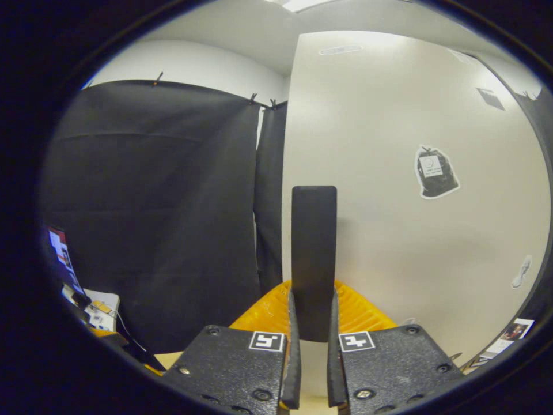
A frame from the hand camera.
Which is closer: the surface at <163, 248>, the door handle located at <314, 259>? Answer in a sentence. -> The door handle located at <314, 259> is closer to the camera.
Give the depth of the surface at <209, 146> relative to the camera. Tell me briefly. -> Close to 48.3 cm.
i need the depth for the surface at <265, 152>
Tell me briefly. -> Estimated at 55.3 cm.
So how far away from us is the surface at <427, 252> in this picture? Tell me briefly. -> About 10.5 cm from the camera.
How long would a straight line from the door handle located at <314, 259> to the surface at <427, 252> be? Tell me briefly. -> Around 9.3 cm, point to point.
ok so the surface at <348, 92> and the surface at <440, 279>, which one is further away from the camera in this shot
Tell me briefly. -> Farther: the surface at <348, 92>
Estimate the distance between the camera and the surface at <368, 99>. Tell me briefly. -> Close to 13.7 cm.
